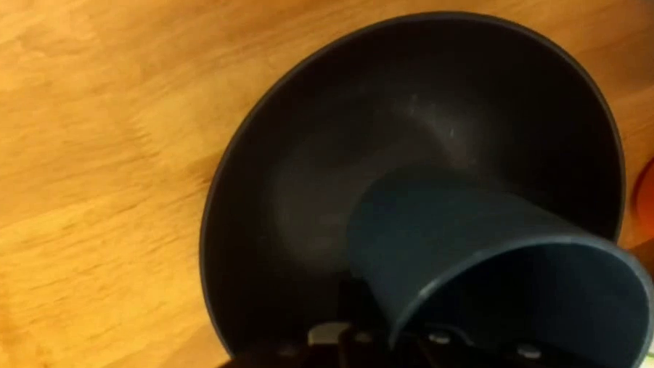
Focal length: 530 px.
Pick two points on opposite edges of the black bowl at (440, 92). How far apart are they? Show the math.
Real size ≈ 15.1 cm
Edges: (202, 225), (602, 97)
Size in pixels = √((602 - 202)² + (225 - 97)²) = 420 px
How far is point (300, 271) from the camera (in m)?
0.265
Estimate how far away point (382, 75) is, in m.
0.220
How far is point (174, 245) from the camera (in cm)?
26.0
